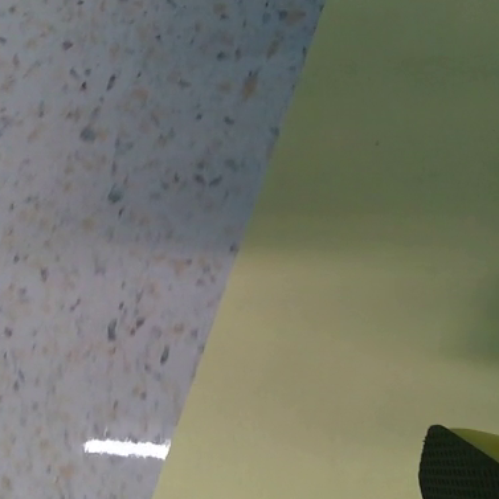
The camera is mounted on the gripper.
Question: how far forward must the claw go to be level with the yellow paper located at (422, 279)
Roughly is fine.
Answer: About 3cm.

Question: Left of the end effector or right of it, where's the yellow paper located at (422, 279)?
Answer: Right, as far as I can tell.

